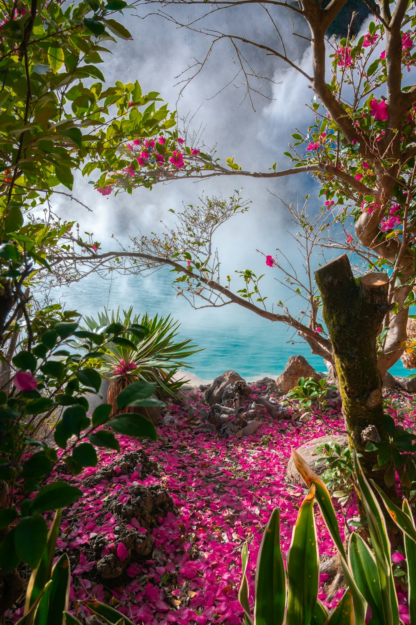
The rock seen at x=125, y=468 sits 7 feet from the camera.
